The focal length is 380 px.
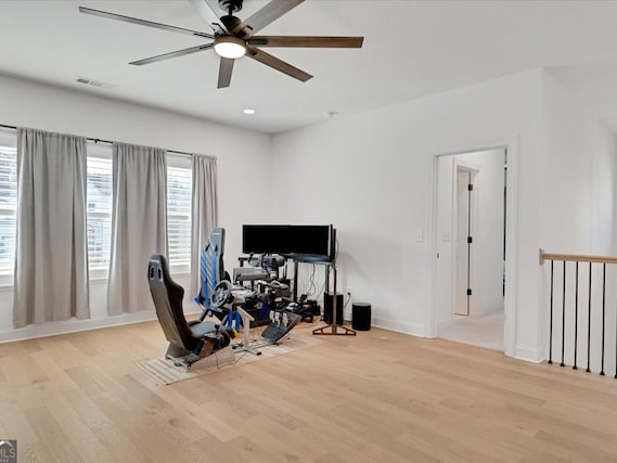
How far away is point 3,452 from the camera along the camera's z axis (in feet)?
7.02

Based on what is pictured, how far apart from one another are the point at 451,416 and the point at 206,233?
4134 millimetres

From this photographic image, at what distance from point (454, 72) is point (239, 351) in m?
3.61

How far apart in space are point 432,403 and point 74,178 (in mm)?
4492

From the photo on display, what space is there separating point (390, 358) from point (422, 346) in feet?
2.01

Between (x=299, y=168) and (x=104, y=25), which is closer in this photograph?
(x=104, y=25)

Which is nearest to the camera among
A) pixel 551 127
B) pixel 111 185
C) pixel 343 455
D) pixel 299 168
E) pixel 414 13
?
pixel 343 455

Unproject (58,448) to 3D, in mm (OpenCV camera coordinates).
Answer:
(-1463, 1266, 2185)

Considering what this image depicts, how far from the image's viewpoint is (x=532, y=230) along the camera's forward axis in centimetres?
387

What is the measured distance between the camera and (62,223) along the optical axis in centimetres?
440

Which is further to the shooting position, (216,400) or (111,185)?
(111,185)

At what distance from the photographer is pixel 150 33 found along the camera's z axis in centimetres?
316

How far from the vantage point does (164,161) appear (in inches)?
208

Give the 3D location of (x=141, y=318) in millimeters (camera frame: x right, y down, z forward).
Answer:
(-2280, 1182, 5144)

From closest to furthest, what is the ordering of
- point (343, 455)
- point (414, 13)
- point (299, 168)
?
point (343, 455), point (414, 13), point (299, 168)

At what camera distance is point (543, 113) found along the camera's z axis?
12.8ft

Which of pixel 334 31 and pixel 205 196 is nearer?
pixel 334 31

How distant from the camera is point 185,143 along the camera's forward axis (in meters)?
5.59

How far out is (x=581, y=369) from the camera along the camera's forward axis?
12.2ft

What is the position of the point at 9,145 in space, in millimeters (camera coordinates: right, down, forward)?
(-3325, -952, 4136)

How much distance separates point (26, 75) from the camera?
13.3 ft

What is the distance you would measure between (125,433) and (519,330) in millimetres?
3645

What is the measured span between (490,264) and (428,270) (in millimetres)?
2146
